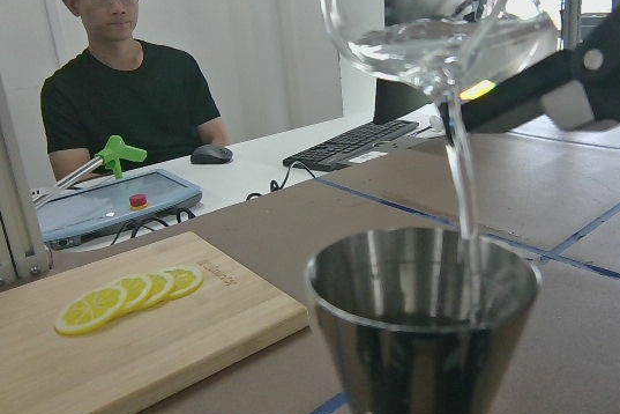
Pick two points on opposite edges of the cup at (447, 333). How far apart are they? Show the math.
Physical size: about 3.8 cm
Opposite edges: (321, 333), (520, 333)
Apparent size = 520 - 321 = 199 px
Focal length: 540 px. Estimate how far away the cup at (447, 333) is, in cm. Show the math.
Depth = focal length * physical size / apparent size = 540 * 3.8 / 199 = 10.3 cm
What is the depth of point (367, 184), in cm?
79.1
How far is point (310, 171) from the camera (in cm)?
120.3
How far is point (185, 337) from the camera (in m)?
0.419
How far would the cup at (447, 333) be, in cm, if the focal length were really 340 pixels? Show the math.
Depth = focal length * physical size / apparent size = 340 * 3.8 / 199 = 6.5 cm
